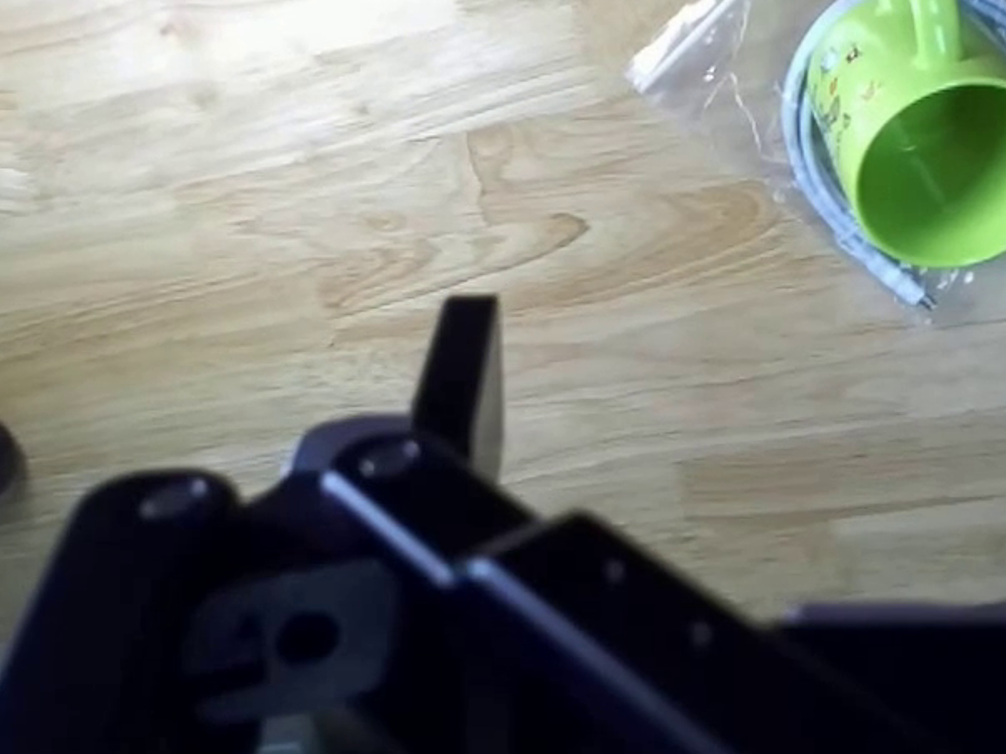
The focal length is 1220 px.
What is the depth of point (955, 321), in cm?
61.2
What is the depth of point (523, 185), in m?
0.60
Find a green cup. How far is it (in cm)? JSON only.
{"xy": [945, 137], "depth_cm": 55.7}
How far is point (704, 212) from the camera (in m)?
0.60
